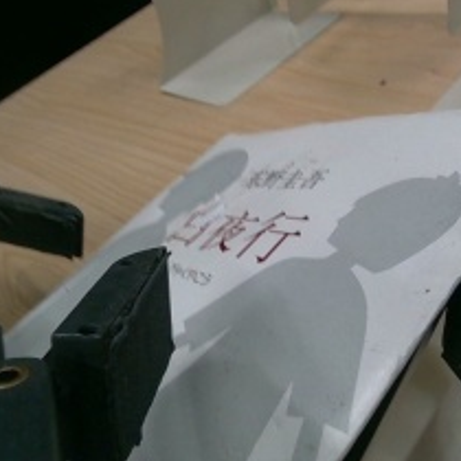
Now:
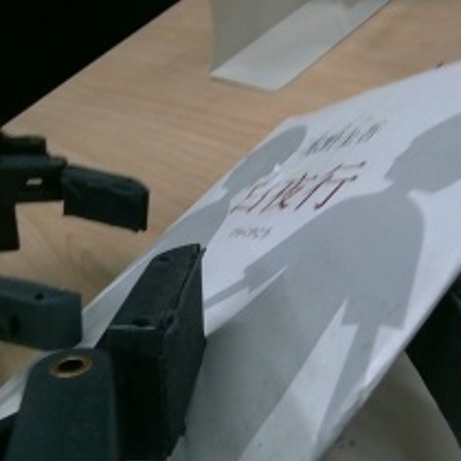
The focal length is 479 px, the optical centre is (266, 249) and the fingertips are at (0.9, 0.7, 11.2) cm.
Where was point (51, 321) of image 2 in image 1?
out of view
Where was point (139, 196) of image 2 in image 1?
[73, 222]
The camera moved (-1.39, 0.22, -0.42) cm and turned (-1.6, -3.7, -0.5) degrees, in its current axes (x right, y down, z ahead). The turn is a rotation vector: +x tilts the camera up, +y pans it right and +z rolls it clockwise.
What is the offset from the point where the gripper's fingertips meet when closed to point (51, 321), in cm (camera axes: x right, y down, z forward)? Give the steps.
Match in image 1: out of view, so can't triangulate
Estimated depth: about 15.0 cm
Right of the camera = (x - centre x) * depth / focal length = (51 - 266) * 15.0 / 479 = -6.7 cm
Down from the camera = (y - centre y) * depth / focal length = (321 - 249) * 15.0 / 479 = 2.3 cm
Offset = (right, down, depth) - fingertips = (-6.7, 2.3, 15.0) - (0.9, 0.7, 11.2) = (-7.6, 1.6, 3.8) cm
Between the fingers? no
